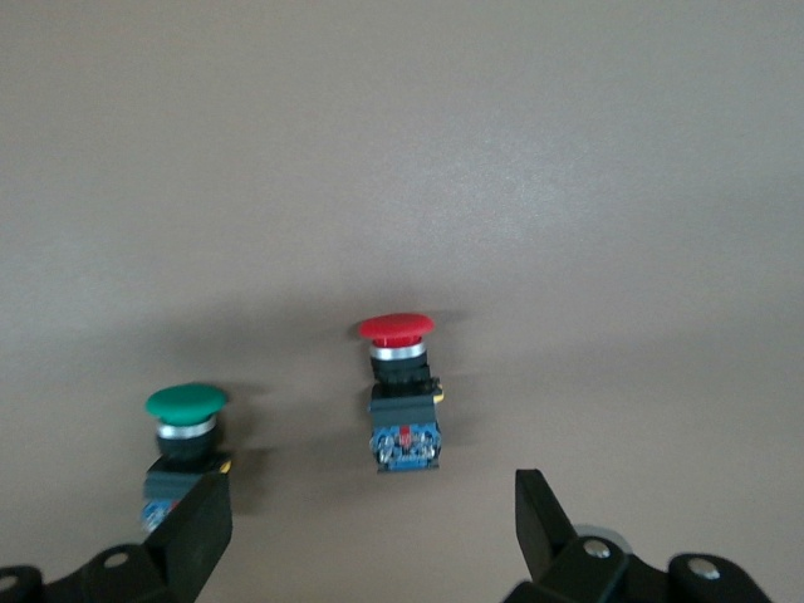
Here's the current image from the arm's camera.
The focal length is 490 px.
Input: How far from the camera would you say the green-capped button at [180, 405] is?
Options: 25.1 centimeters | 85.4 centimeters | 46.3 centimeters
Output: 25.1 centimeters
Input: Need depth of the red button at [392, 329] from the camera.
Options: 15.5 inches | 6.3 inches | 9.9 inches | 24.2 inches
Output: 9.9 inches
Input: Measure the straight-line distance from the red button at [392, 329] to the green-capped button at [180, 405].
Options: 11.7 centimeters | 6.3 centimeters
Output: 11.7 centimeters
